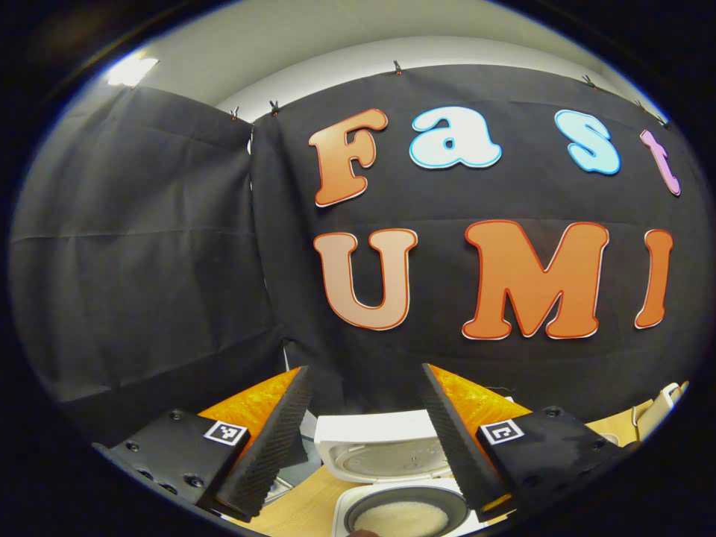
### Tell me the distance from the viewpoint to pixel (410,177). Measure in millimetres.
541 millimetres

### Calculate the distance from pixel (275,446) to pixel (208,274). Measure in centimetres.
67.6 centimetres

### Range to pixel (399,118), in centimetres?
53.1 centimetres

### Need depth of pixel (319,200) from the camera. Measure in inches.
27.6 inches

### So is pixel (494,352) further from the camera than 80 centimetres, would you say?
no

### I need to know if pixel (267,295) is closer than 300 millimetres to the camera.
no

